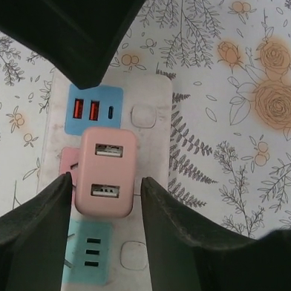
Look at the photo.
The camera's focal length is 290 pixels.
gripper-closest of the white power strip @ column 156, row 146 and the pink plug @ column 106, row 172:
the pink plug
